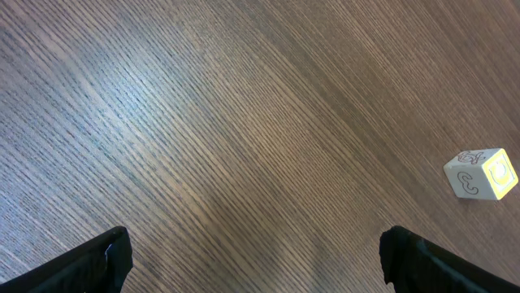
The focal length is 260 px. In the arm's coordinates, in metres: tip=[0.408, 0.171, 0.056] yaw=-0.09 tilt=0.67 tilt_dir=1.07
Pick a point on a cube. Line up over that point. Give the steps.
Cube: pixel (483, 178)
Where the gripper would land: (224, 217)
Gap right in the image ≈ 0.188 m
Gap up in the image ≈ 0.026 m
Image right, in the arm's axes = (cos(yaw), sin(yaw)) = (cos(-0.09), sin(-0.09)) = (0.996, -0.090)
Image up, in the arm's axes = (-sin(yaw), cos(yaw)) = (0.090, 0.996)
Move = gap right × image right + gap up × image up = 0.188 × (0.996, -0.090) + 0.026 × (0.090, 0.996) = (0.190, 0.009) m
Goal = tip + move = (0.408, 0.171) + (0.190, 0.009) = (0.598, 0.180) m
Length of the move = √(0.190² + 0.009²) = 0.190 m
Already lined up (within 0.02 m)? 0.190 ≥ 0.02, so no
